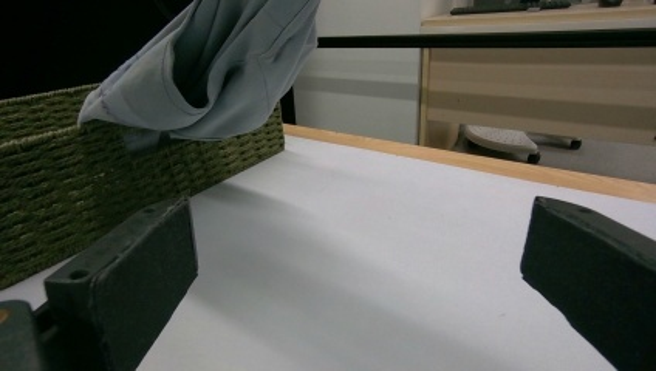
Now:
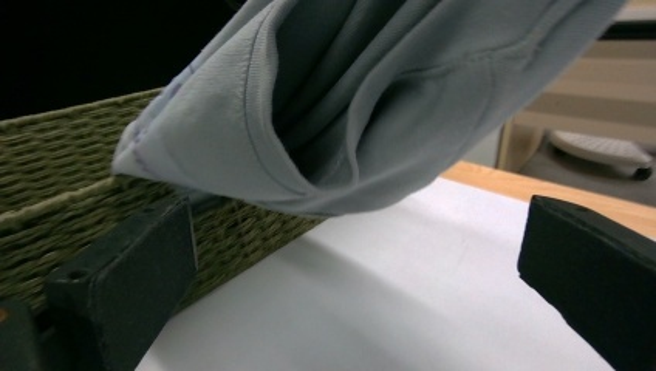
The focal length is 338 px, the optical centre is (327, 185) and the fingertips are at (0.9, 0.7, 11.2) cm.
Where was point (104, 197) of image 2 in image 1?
[74, 136]
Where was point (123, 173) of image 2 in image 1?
[90, 119]
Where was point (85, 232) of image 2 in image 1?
[63, 159]
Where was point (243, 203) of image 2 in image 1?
[172, 146]
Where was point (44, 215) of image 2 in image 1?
[36, 144]
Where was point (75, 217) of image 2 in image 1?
[55, 147]
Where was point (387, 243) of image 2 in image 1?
[281, 181]
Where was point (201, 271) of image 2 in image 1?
[144, 198]
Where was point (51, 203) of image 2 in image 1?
[41, 136]
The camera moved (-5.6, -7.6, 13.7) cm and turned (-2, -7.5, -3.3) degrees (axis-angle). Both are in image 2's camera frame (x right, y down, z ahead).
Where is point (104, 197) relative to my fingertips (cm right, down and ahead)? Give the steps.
Same point in image 1: (74, 136)
Lens distortion: small
Without the rotation = (74, 136) rotated by (2, 7.5, 3.3) degrees = (139, 116)
Parallax in y = 116 - 197 = -81 px
Pixels from centre = 116 - 185 = -69 px
Depth = (focal length * move down - pixels from centre * move ahead) / parallax = (338 * (-7.6) - (-69) * 13.7) / (-81) = (-2568.8 - (-945.3)) / (-81) = -1623.5 / (-81) = 20.0 cm
Right of the camera = (x - centre x) * depth / focal length = (104 - 327) * 20.0 / 338 = -13.2 cm
Down from the camera = (y - centre y) * depth / focal length = (197 - 185) * 20.0 / 338 = 0.7 cm
From the fingertips = (right, down, depth) - fingertips = (-13.2, 0.7, 20.0) - (0.9, 0.7, 11.2) = (-14.1, 0.0, 8.8) cm
Would the fingertips close on that exact spot? no
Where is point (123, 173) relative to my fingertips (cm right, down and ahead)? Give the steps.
Same point in image 1: (90, 119)
Lens distortion: small
Without the rotation = (90, 119) rotated by (2, 7.5, 3.3) degrees = (153, 101)
Parallax in y = 101 - 173 = -72 px
Pixels from centre = 101 - 185 = -84 px
Depth = (focal length * move down - pixels from centre * move ahead) / parallax = (338 * (-7.6) - (-84) * 13.7) / (-72) = (-2568.8 - (-1150.8)) / (-72) = -1418 / (-72) = 19.7 cm
Right of the camera = (x - centre x) * depth / focal length = (123 - 327) * 19.7 / 338 = -11.9 cm
Down from the camera = (y - centre y) * depth / focal length = (173 - 185) * 19.7 / 338 = -0.7 cm
From the fingertips = (right, down, depth) - fingertips = (-11.9, -0.7, 19.7) - (0.9, 0.7, 11.2) = (-12.8, -1.4, 8.5) cm
Would the fingertips close on that exact spot? no
